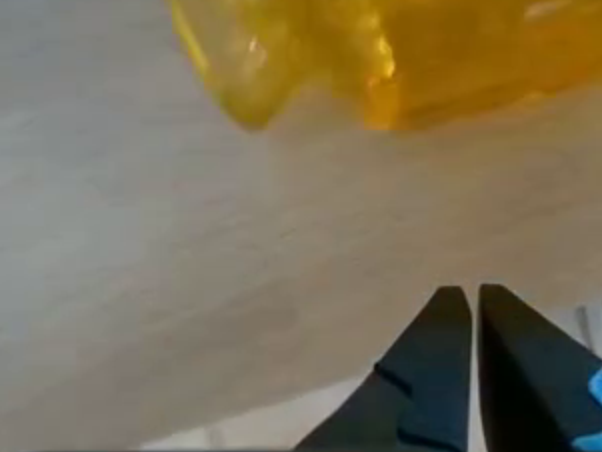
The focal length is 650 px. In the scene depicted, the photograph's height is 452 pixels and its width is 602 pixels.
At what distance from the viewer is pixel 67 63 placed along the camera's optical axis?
14.7cm

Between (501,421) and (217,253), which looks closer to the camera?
(501,421)

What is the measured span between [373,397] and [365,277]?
69mm

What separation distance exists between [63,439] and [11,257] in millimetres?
41

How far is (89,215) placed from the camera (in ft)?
0.485

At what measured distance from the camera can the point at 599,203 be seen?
12.6 cm

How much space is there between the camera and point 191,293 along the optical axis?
0.474 feet

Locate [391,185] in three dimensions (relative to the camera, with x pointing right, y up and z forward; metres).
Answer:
(0.019, 0.009, 0.135)

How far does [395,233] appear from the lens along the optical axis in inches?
5.32

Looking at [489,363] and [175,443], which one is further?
[175,443]

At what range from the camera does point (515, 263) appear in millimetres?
130

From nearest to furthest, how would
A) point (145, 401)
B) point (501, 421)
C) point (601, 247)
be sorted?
point (501, 421) < point (601, 247) < point (145, 401)

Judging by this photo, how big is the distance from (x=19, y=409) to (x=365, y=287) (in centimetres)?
8.0

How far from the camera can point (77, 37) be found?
0.481ft

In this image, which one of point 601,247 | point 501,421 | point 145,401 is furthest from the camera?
point 145,401

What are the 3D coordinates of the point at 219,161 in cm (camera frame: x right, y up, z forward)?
(-1.7, 1.4, 14.2)

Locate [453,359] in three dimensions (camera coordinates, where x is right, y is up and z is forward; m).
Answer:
(0.018, -0.016, 0.075)

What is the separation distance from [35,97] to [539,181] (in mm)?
109

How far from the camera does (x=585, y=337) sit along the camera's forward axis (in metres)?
0.266

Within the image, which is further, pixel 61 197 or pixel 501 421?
pixel 61 197

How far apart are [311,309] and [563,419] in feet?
0.270

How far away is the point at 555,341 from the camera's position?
7.9 cm

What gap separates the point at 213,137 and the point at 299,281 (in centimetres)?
3.5
